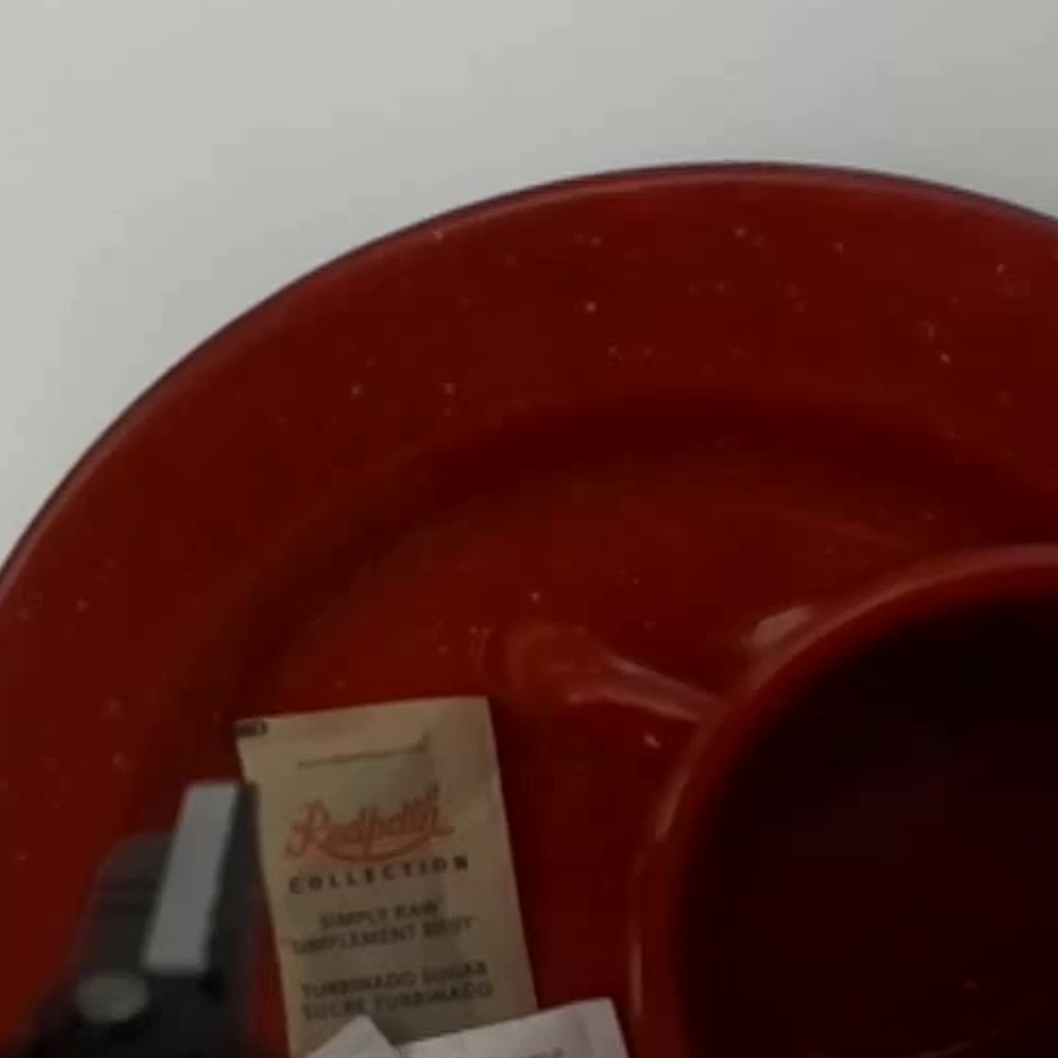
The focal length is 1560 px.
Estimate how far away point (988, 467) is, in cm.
24.0
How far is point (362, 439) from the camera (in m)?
0.25
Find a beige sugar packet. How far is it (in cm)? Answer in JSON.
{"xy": [388, 861], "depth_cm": 26.3}
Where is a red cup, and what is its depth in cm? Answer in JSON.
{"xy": [880, 1031], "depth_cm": 25.8}
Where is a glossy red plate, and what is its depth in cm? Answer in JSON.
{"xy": [652, 399], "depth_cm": 24.5}
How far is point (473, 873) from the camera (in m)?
0.26
